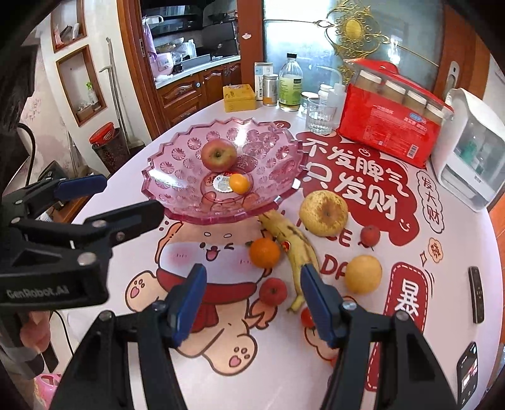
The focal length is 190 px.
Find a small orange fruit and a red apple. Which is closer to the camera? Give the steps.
Small orange fruit: pixel (264, 251), depth ≈ 23.3 cm
Red apple: pixel (218, 153), depth ≈ 32.5 cm
Comparison: 23.3 < 32.5
Answer: small orange fruit
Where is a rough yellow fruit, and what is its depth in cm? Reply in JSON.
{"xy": [323, 212], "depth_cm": 24.5}
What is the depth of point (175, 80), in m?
1.06
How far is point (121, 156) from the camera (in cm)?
107.8
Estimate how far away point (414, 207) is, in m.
0.31
